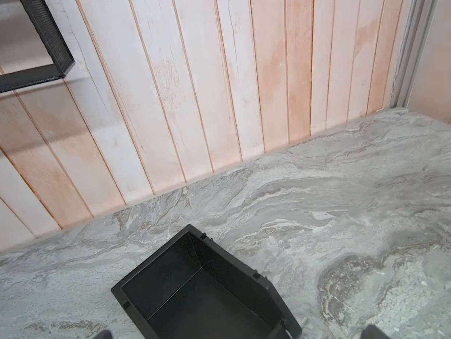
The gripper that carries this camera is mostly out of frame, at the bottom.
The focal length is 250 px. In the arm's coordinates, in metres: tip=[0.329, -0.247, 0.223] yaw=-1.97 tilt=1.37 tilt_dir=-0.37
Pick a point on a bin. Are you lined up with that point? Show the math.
Bin: pixel (205, 317)
Where the gripper would land, going straight down: below the image
Gap right in the image ≈ -0.073 m
Gap up in the image ≈ 0.117 m
Image right, in the arm's axes = (cos(yaw), sin(yaw)) = (cos(-1.97), sin(-1.97)) = (-0.389, -0.921)
Image up, in the arm's axes = (-sin(yaw), cos(yaw)) = (0.921, -0.389)
Move = gap right · image right + gap up · image up = -0.073 · (-0.389, -0.921) + 0.117 · (0.921, -0.389) = (0.136, 0.022) m
Goal = tip + move = (0.329, -0.247) + (0.136, 0.022) = (0.465, -0.225) m
Length of the move = √(0.136² + 0.022²) = 0.138 m
Lined up (within 0.02 m)? 0.138 ≥ 0.02, so no
